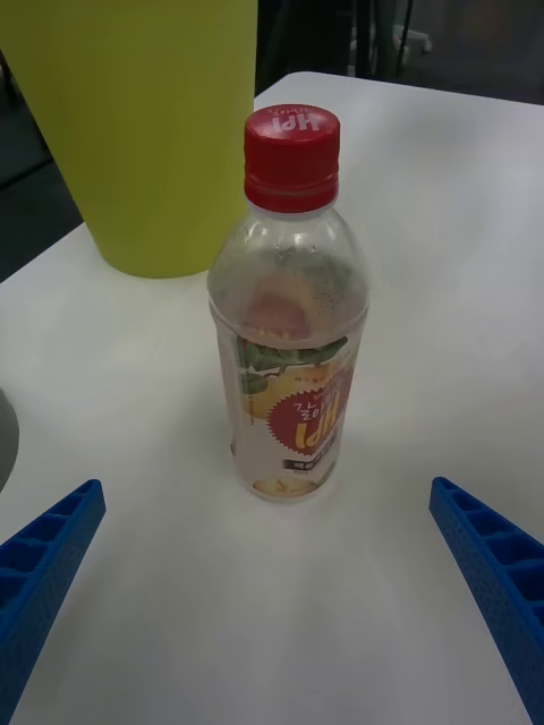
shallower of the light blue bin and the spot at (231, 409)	Not visible.
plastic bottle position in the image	(290, 329)
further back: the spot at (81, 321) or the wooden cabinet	Not in this picture.
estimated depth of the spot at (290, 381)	184 millimeters.
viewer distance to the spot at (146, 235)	382 millimeters.
